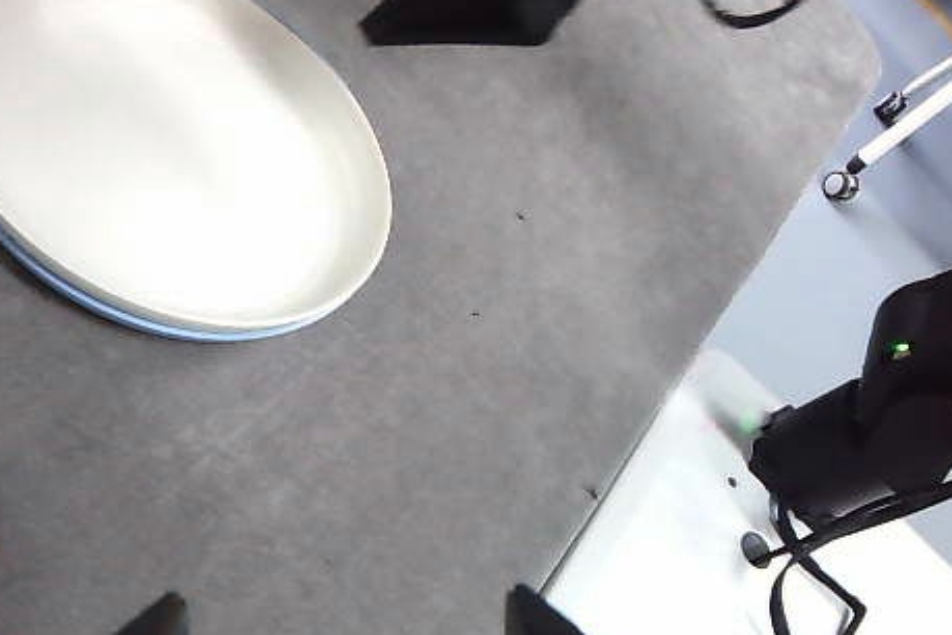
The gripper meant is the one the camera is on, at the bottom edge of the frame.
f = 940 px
The forward distance from the fingertips along the gripper's pointing direction to the white plate @ x=156, y=140 is 33.7 cm.
Measured left/right from the fingertips, the white plate @ x=156, y=140 sits 8.9 cm left.
